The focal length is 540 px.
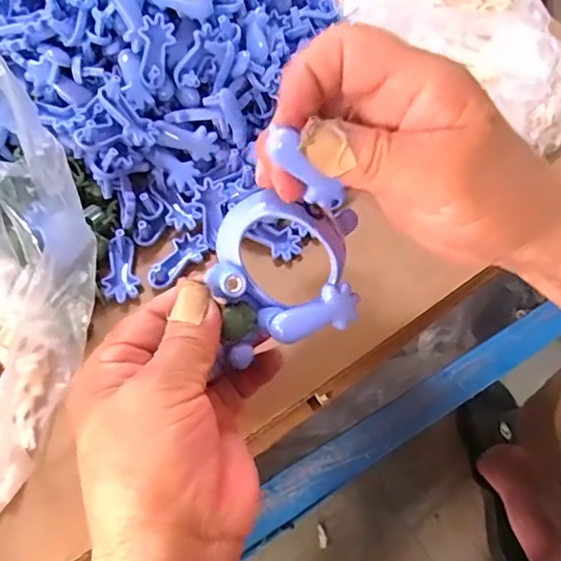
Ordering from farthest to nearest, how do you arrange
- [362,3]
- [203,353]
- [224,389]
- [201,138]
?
[362,3], [201,138], [224,389], [203,353]

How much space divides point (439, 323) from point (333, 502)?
390mm

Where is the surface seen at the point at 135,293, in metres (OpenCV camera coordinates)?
(-0.079, 0.007, 0.295)

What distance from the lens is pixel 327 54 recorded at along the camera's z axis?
0.627 ft

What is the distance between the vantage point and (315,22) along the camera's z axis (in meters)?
0.357

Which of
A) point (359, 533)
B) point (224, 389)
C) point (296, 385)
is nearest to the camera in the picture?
point (224, 389)

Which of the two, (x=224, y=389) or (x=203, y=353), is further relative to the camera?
(x=224, y=389)

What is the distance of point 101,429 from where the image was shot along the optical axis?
18.4cm

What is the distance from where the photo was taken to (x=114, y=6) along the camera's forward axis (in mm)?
304

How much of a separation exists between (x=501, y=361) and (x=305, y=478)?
0.137m

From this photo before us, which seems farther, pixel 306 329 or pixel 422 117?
pixel 306 329

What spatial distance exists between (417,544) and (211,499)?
0.576 meters

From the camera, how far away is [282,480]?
0.281 metres

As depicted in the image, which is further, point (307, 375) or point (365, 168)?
point (307, 375)

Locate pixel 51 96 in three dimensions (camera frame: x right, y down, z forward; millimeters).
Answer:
(-129, -104, 304)

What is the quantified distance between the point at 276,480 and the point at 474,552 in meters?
0.493

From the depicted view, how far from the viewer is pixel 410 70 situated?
0.188 meters

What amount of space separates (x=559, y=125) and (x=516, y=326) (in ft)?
0.459

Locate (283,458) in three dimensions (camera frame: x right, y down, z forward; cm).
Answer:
(0.2, 12.4, 37.6)

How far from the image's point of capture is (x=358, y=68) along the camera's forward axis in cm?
19.1

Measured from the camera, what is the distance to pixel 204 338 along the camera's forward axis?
0.211 metres

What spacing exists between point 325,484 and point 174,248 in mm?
154

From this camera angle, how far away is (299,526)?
655 millimetres
